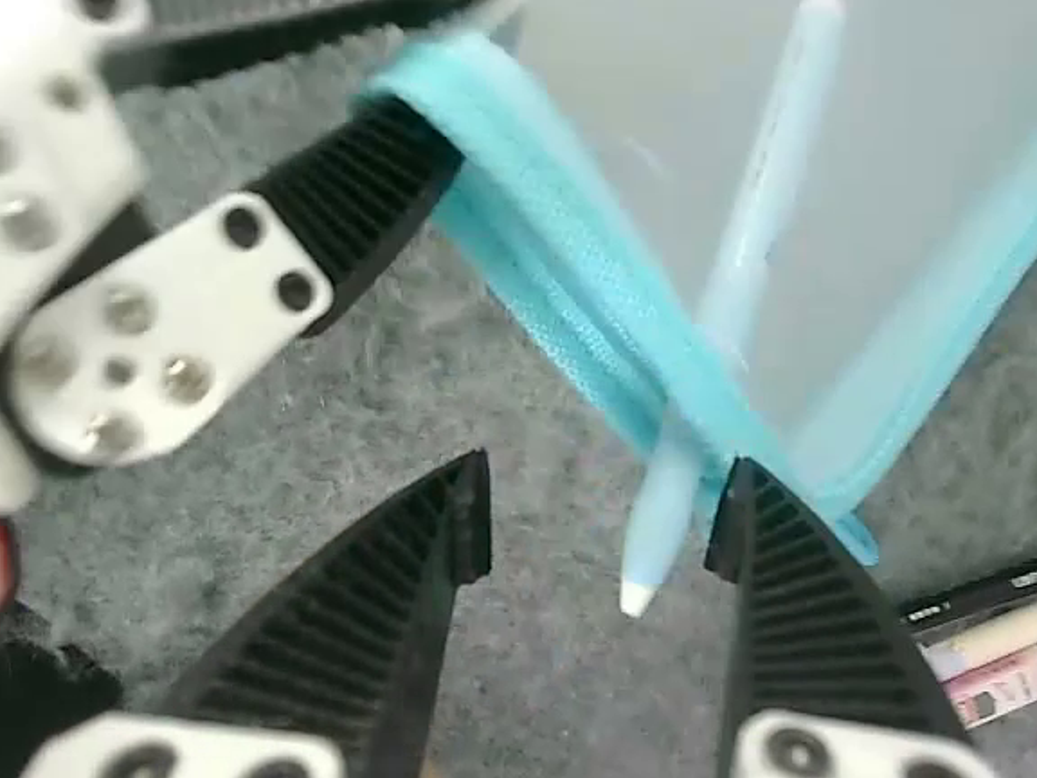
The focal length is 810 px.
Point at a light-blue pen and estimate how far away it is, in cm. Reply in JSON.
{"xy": [766, 199], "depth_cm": 24.3}
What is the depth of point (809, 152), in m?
0.241
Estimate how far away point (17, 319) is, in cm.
8.8
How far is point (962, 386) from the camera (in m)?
0.262
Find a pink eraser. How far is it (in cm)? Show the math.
Location: (1021, 678)
Edges: (994, 663), (1013, 710)
Size in the image = sqrt((1013 - 994)^2 + (710 - 663)^2) = 51 px
Physical size ≈ 1.7 cm
Distance = focal length * physical size / size in the image = 810 * 1.7 / 51 = 27.0 cm
